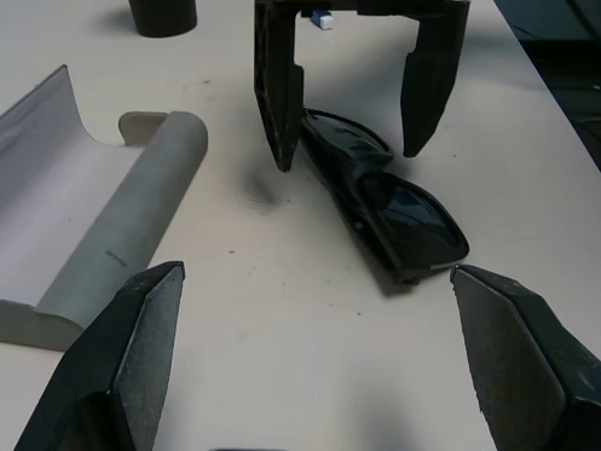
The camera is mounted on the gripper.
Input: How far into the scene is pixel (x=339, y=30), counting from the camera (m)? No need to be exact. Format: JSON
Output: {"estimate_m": 0.43}
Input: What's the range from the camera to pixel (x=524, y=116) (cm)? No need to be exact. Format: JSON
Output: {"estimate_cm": 30}
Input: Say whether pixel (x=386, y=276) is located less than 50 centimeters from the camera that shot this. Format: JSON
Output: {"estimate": true}
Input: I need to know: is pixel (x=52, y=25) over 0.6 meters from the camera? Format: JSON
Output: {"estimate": false}
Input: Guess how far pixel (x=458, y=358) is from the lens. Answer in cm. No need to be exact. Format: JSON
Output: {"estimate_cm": 17}
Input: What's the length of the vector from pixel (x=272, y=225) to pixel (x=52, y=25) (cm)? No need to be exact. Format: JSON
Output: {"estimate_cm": 40}
